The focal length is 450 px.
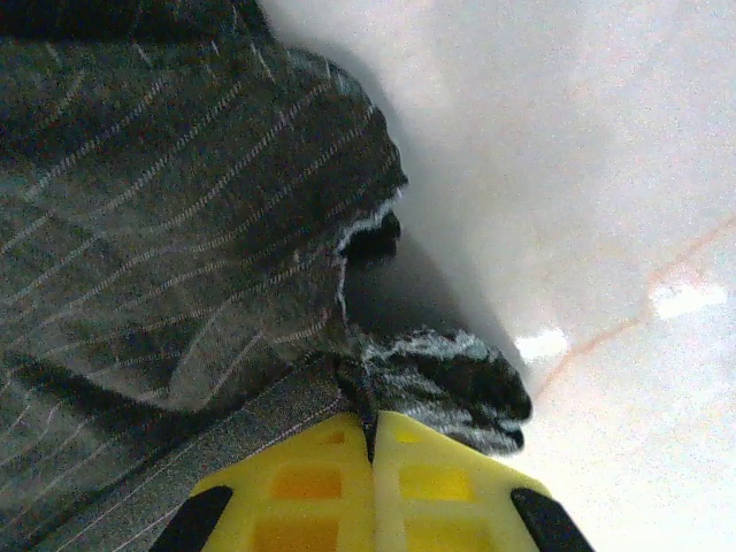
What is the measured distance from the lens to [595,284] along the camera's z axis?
106mm

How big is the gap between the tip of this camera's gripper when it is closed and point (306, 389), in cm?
3.4

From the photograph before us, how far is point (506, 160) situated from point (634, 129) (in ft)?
0.081

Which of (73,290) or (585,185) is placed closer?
(585,185)

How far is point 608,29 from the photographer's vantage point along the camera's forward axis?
3.23 inches

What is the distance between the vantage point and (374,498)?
2.44 inches

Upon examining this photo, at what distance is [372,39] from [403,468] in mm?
82

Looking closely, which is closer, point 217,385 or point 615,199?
point 615,199

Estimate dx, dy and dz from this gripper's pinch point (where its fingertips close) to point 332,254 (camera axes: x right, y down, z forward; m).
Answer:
(-0.009, -0.039, 0.009)

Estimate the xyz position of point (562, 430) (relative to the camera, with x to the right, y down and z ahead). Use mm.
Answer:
(56, 44, 128)

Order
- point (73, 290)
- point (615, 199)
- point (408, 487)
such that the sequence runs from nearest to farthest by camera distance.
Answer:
point (408, 487) < point (615, 199) < point (73, 290)

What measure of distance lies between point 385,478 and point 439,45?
80mm

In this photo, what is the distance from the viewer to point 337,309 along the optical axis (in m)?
0.106

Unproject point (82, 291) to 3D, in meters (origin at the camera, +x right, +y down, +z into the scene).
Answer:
(-0.082, 0.004, 0.130)

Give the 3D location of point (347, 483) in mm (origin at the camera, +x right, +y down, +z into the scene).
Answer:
(-3, 30, 65)

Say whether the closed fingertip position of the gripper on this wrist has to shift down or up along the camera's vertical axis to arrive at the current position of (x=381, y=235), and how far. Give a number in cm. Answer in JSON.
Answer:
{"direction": "up", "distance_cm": 4.4}

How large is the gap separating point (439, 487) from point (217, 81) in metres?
0.087

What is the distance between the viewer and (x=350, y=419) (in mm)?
87

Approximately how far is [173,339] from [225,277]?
0.036 m

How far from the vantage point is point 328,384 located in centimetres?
11.9

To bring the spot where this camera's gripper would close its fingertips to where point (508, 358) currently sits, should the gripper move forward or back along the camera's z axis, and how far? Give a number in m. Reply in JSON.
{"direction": "forward", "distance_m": 0.027}

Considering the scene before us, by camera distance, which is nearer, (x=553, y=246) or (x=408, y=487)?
(x=408, y=487)

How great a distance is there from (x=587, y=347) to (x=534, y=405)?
0.024m

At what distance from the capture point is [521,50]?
0.087 m

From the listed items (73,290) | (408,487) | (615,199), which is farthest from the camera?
(73,290)

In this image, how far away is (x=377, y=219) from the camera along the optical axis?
104 mm

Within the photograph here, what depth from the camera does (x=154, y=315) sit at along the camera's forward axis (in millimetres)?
135
